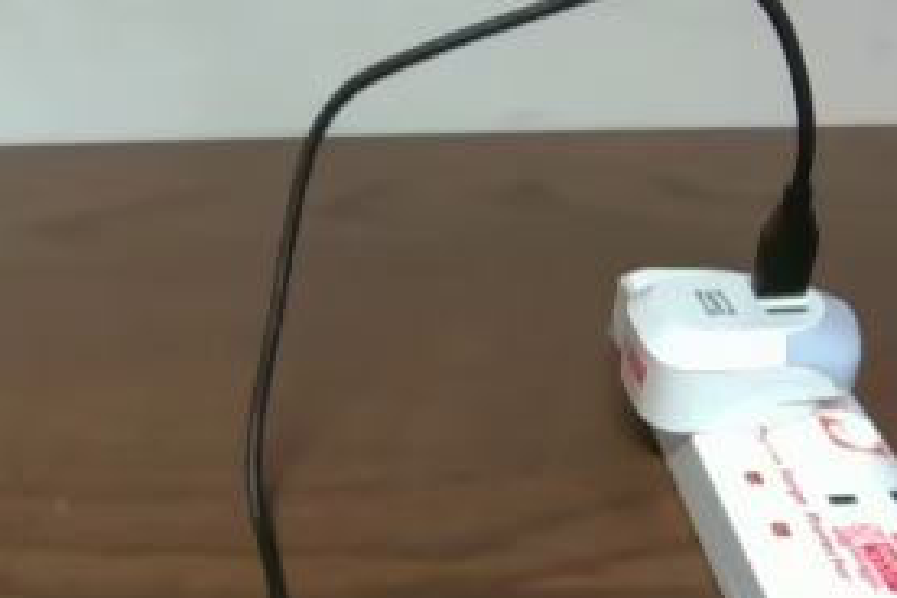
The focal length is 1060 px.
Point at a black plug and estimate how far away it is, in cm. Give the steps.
Position in the image: (788, 248)
Opposite edges: (776, 297), (802, 183)
Apparent size = √((802 − 776)² + (297 − 183)²) = 117 px
Real size ≈ 3.5 cm
Depth = focal length × real size / apparent size = 1060 × 3.5 / 117 = 31.7 cm
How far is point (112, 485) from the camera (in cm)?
35.0
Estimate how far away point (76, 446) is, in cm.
36.8
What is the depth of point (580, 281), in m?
0.449
